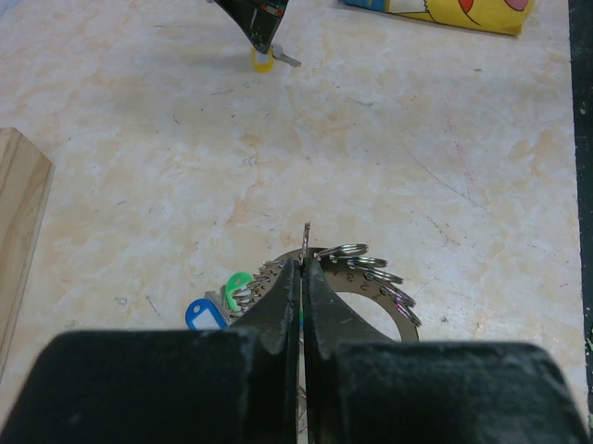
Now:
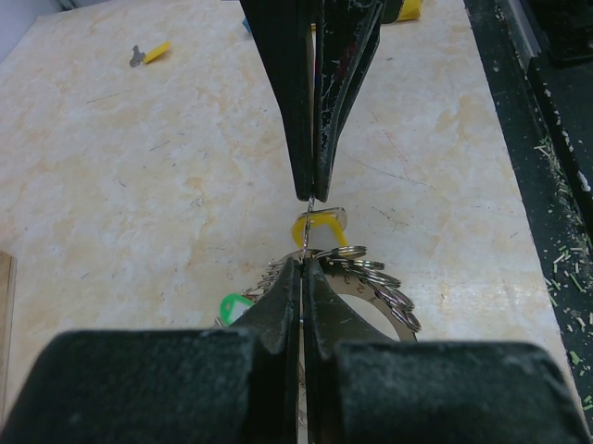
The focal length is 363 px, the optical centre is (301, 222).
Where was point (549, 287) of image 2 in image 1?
[585, 345]
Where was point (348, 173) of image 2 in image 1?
[410, 175]
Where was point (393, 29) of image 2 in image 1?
[488, 39]
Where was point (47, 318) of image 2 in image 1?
[76, 234]
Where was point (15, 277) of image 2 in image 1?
[50, 183]
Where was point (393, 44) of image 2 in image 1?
[484, 56]
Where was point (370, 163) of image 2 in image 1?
[434, 171]
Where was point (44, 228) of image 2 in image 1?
[88, 142]
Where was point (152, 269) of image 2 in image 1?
[191, 215]
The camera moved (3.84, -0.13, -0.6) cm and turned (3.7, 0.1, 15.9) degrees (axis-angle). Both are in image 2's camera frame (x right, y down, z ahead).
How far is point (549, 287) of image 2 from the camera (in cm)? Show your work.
Same point in image 1: (585, 345)
Lens distortion: small
Without the rotation = (585, 345) rotated by (-3.7, -0.1, -15.9) degrees = (615, 287)
Shift in x = 615 - 549 = 66 px
Pixels from centre = 615 - 301 = 314 px
Depth = (focal length * move right - pixels from centre * move ahead) / shift = (363 * 3.84 - 314 * (-0.6)) / 66 = (1393.92 - (-188.4)) / 66 = 1582.32 / 66 = 24.0 cm
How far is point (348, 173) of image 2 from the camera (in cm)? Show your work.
Same point in image 1: (410, 175)
Lens distortion: small
Without the rotation = (410, 175) rotated by (-3.7, -0.1, -15.9) degrees = (395, 171)
Shift in x = 395 - 348 = 47 px
Pixels from centre = 395 - 301 = 94 px
Depth = (focal length * move right - pixels from centre * move ahead) / shift = (363 * 3.84 - 94 * (-0.6)) / 47 = (1393.92 - (-56.4)) / 47 = 1450.32 / 47 = 30.9 cm
